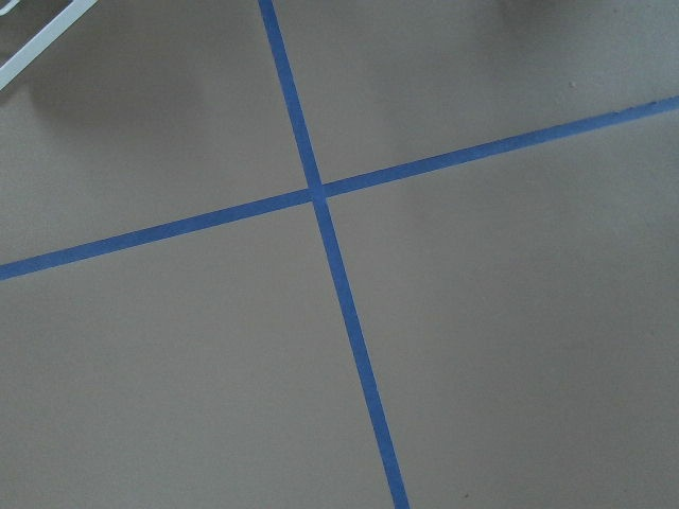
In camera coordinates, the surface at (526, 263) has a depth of 0.36 m.
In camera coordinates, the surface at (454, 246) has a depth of 0.36 m.
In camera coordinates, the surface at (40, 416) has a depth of 0.33 m.
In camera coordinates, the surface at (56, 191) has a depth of 0.34 m.
